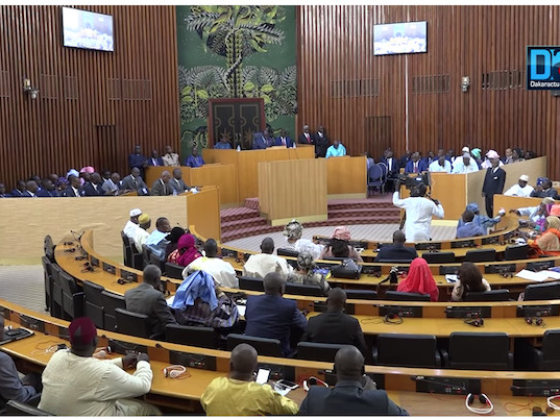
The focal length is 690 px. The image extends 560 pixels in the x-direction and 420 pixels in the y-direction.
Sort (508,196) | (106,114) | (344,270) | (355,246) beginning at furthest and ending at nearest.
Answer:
(106,114)
(508,196)
(355,246)
(344,270)

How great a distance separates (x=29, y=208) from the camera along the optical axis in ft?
37.5

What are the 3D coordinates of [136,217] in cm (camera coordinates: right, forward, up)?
(-196, 937, -10)

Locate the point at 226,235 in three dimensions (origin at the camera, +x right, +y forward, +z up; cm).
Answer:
(-102, 1328, -48)

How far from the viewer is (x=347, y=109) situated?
721 inches

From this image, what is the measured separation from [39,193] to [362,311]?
8.07 meters

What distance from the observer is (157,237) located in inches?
342

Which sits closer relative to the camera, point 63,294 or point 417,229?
point 63,294

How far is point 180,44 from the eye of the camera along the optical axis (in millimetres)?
17502

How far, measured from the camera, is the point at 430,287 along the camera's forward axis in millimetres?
6441

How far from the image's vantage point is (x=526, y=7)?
16456mm

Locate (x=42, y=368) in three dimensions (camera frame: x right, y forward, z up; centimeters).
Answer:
(-172, 496, -114)

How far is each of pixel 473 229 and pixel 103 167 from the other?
8.99 meters

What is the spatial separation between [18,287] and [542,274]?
704cm

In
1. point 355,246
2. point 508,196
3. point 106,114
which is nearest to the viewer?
point 355,246

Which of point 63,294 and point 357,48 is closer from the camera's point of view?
point 63,294

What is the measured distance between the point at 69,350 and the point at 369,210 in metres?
11.8

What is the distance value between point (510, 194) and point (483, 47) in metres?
5.59

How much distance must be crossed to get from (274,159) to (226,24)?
4725mm

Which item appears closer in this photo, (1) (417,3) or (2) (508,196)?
(2) (508,196)

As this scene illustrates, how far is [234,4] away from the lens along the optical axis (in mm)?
17460

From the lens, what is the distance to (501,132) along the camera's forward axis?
17086 mm

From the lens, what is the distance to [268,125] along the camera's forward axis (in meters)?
18.1
